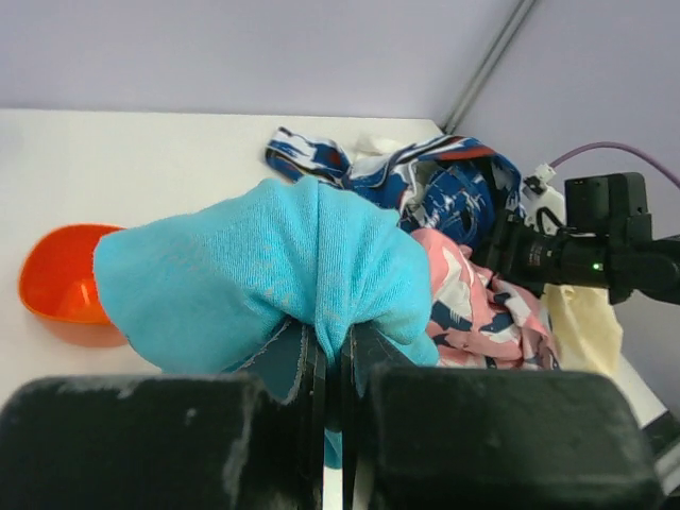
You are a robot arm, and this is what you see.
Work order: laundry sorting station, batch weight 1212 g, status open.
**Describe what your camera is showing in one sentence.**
My black gripper is holding a turquoise cloth over a white table with an orange bowl on the left, a pile of patterned fabrics on the right, and another black robotic device near the pile.

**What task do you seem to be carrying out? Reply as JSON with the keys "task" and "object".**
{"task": "picking up and moving cloth items", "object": "turquoise cloth"}

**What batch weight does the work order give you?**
The work order gives a batch weight of 1212 g.

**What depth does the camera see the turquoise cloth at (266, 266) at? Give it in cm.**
11.1

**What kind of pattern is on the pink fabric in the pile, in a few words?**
White and dark blue patches

